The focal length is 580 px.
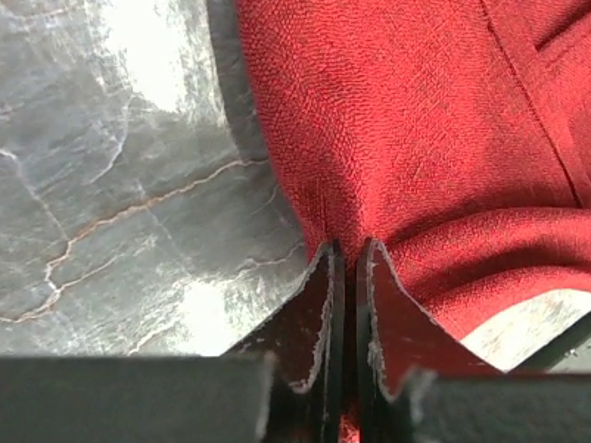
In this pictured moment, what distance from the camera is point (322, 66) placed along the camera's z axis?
0.14 metres

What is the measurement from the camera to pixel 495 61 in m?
0.17

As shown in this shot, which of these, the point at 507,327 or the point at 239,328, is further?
the point at 507,327

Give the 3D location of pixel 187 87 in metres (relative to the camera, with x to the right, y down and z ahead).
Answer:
(-0.023, -0.029, 0.128)

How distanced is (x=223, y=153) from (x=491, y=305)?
11.0cm

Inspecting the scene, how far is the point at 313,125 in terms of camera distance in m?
0.14

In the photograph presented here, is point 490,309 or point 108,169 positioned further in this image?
point 490,309

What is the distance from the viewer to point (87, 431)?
3.4 cm

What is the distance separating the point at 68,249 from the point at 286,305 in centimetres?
5.6

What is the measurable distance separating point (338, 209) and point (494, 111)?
2.67 inches

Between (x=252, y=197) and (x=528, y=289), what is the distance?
11.4cm

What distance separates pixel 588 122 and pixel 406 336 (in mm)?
162

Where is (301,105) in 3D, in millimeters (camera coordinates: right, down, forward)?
(1, -27, 135)

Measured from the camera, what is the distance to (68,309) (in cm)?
13.7

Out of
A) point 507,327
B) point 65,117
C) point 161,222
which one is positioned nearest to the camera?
point 65,117

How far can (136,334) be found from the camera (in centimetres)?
15.0

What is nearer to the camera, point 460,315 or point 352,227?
point 352,227

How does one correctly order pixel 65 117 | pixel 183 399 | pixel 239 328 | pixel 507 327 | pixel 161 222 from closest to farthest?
1. pixel 183 399
2. pixel 65 117
3. pixel 161 222
4. pixel 239 328
5. pixel 507 327

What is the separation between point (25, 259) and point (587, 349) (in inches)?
12.47

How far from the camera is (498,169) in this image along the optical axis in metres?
0.19

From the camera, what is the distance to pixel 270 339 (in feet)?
0.28

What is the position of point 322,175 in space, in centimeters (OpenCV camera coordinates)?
(0.7, -1.1, 14.4)

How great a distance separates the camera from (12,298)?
12.8 cm
